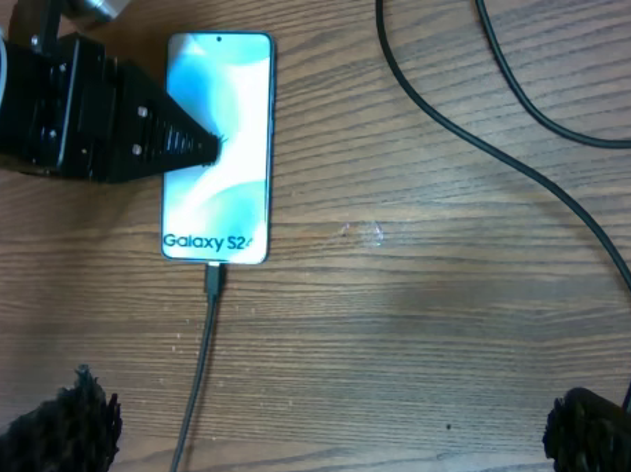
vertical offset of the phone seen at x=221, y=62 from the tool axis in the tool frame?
0.059 m up

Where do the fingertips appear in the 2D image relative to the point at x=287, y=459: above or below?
above

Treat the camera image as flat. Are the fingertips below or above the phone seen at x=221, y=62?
below

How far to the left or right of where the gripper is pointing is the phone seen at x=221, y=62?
0.087 m left

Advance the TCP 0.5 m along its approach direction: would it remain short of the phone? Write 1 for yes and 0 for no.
0

